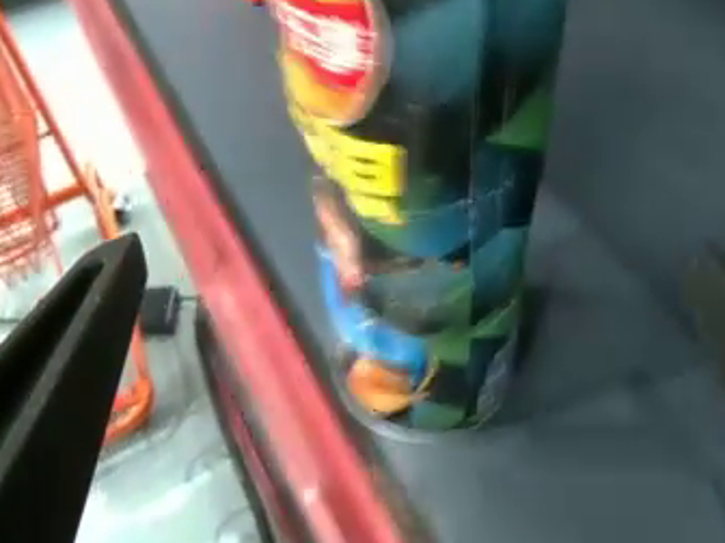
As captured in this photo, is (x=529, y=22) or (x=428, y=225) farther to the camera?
(x=428, y=225)

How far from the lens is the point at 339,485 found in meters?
0.266

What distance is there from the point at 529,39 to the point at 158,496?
4.140ft

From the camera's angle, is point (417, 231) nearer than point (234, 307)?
Yes

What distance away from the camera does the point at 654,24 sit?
1.340ft

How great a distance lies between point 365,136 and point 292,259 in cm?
17.5

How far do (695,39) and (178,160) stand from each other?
29.4cm

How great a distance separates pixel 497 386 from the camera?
237 millimetres

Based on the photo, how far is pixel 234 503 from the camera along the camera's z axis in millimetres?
1210

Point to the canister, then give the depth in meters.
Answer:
[428,175], 0.151 meters

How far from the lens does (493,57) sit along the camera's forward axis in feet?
0.431

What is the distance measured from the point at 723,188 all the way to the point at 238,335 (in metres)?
0.231

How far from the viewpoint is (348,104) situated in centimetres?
14.0

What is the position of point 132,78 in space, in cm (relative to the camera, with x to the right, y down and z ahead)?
(-13.3, -11.2, 41.2)

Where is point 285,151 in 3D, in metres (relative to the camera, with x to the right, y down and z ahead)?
(-0.039, -0.061, 0.363)

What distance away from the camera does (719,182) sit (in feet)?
1.060

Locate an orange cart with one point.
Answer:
(7, 175)

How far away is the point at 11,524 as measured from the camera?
75 millimetres

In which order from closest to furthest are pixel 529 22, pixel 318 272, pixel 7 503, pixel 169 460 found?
pixel 7 503, pixel 529 22, pixel 318 272, pixel 169 460
